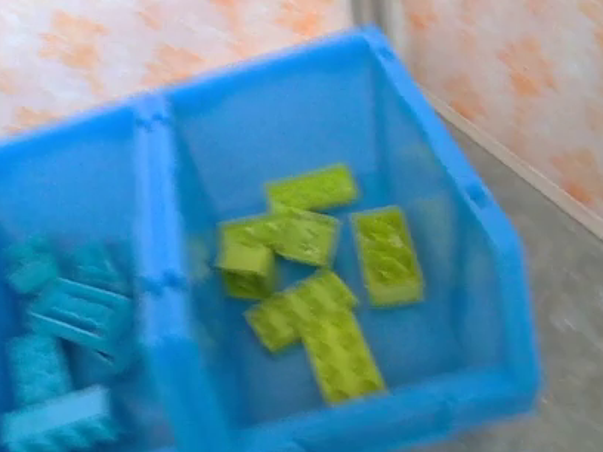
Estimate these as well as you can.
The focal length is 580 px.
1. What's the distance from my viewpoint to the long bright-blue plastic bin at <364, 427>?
10.3 inches.
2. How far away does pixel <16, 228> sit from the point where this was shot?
16.3 inches.
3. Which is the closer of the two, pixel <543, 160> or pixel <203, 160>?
Pixel <203, 160>.
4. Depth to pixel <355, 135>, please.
16.7 inches.
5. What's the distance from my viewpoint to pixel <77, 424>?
12.0 inches.
